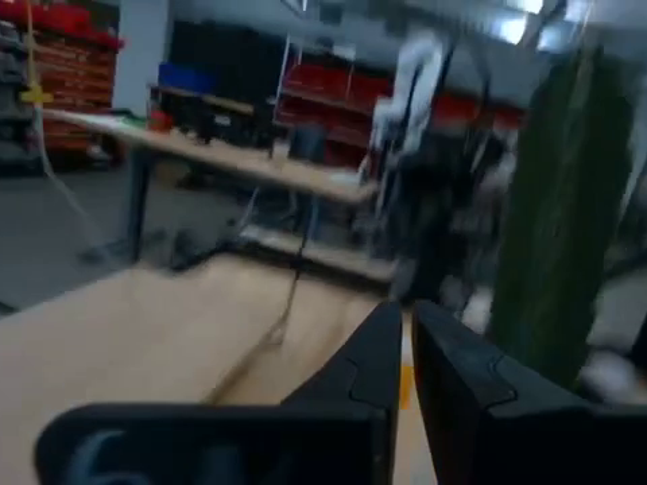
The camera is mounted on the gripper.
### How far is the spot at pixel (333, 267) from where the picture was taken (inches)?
32.0 in

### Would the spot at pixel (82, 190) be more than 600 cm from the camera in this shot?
nope

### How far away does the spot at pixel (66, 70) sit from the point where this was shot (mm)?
4151 mm

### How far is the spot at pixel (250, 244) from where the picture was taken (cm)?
83.6 cm

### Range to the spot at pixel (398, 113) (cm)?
238.0 cm

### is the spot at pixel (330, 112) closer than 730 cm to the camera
yep

